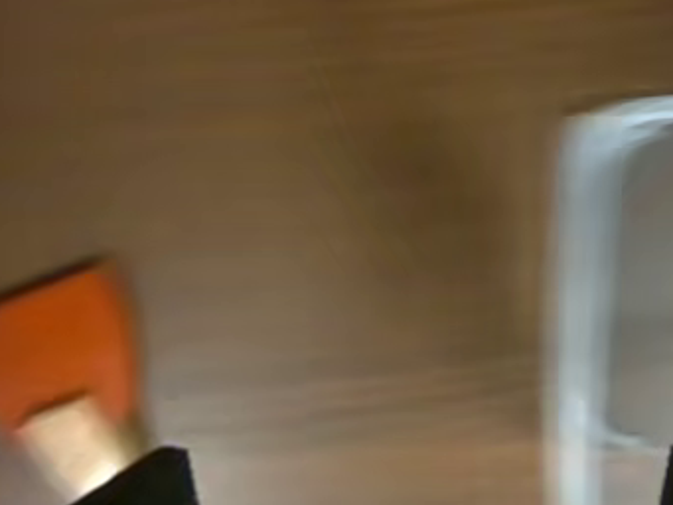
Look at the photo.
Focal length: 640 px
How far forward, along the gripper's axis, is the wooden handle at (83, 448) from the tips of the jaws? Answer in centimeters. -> 15.3
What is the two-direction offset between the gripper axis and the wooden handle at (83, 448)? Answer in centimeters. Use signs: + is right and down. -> [-16.2, 14.0]
